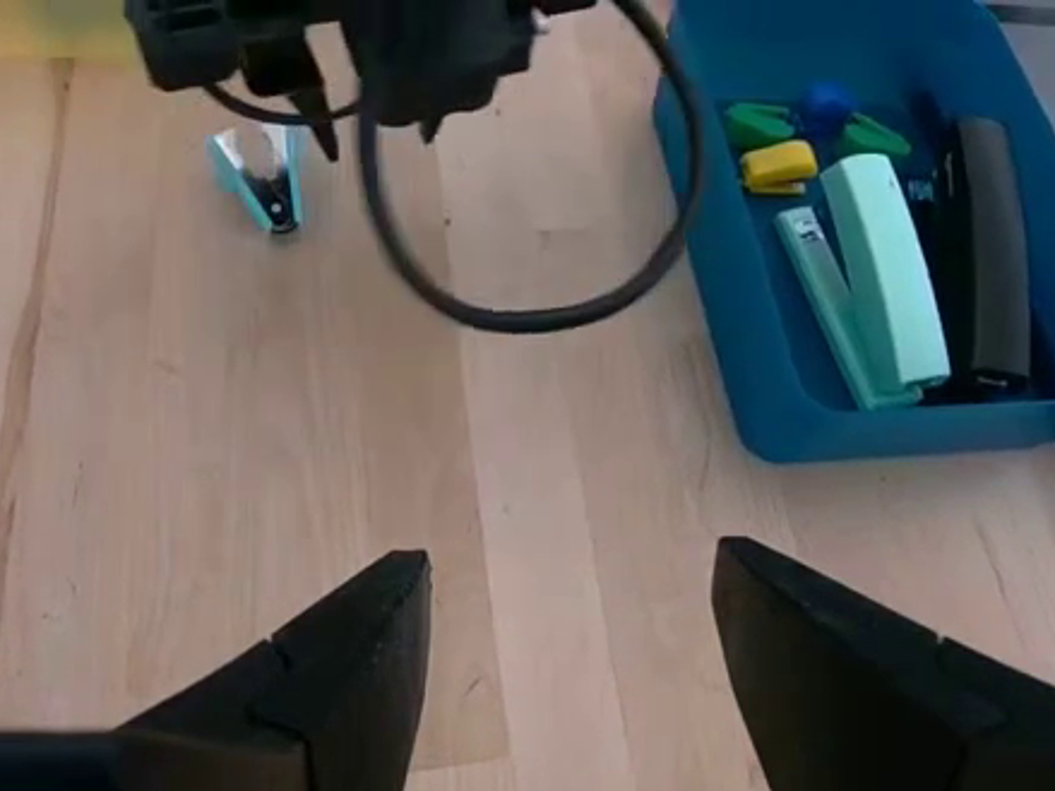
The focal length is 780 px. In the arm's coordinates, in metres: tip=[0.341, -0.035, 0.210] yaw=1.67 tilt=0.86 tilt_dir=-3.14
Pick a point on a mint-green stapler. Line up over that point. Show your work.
Mint-green stapler: pixel (873, 301)
Spot straight below the gripper: (461, 747)
Error right in the image ≈ 0.185 m
Error up in the image ≈ 0.193 m
Image right, in the arm's axes = (cos(yaw), sin(yaw)) = (cos(1.67), sin(1.67)) = (-0.099, 0.995)
Image up, in the arm's axes = (-sin(yaw), cos(yaw)) = (-0.995, -0.099)
Move = error right × image right + error up × image up = 0.185 × (-0.099, 0.995) + 0.193 × (-0.995, -0.099) = (-0.210, 0.165) m
New position = tip + move = (0.341, -0.035) + (-0.210, 0.165) = (0.131, 0.130) m
Distance to move = √((-0.210)² + 0.165²) = 0.267 m
Lined up before the move (within 0.02 m)? 0.267 ≥ 0.02, so no
